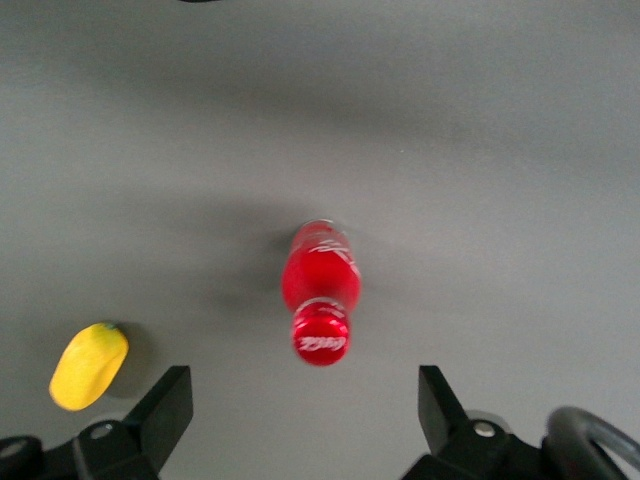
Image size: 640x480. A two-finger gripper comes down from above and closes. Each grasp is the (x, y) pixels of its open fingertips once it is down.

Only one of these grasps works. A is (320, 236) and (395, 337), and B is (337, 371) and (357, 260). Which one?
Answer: B

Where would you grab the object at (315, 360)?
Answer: [[272, 305], [366, 301]]

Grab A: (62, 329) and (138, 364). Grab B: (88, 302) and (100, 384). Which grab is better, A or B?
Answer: A

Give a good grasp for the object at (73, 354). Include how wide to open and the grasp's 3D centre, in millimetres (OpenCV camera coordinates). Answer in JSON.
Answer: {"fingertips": [[62, 348], [127, 375]], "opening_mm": 61, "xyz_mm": [-207, 110, 345]}

